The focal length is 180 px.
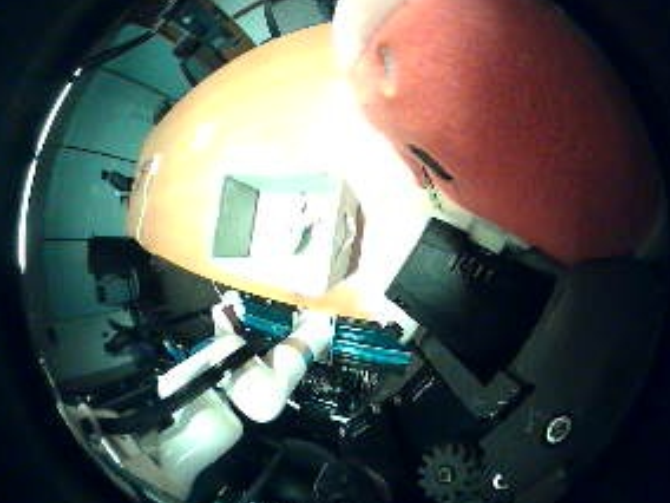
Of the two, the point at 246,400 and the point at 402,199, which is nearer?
the point at 246,400

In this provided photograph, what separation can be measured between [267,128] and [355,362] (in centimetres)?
87.0

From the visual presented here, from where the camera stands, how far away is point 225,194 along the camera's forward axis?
42.2 cm

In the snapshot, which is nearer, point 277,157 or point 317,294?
point 317,294

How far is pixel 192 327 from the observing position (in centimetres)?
200.9

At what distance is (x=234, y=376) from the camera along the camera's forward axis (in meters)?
0.27

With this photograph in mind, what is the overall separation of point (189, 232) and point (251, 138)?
1.702 feet

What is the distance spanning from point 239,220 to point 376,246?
0.40 meters

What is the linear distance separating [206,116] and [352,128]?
3.121ft

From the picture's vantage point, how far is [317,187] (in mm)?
422

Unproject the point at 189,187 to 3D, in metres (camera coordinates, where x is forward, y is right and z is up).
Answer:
(0.718, -0.742, 0.321)

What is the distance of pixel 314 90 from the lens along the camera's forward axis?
19.90 inches

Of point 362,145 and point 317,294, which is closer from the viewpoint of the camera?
point 317,294

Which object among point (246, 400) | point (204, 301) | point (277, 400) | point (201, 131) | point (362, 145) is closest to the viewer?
point (246, 400)

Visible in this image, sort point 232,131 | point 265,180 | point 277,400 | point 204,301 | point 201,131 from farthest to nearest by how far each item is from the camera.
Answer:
point 204,301, point 201,131, point 232,131, point 265,180, point 277,400

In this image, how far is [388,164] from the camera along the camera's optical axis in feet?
1.42

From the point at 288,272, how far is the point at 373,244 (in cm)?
23.2

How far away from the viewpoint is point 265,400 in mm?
248

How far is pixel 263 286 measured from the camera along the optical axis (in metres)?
0.56

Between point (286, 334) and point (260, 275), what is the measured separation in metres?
0.31

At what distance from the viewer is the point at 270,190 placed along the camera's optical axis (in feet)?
1.67

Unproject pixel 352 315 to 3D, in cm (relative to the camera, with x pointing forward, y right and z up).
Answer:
(46.4, 4.7, -17.4)

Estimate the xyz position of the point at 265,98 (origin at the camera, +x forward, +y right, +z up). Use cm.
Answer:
(57.9, -30.9, 65.9)
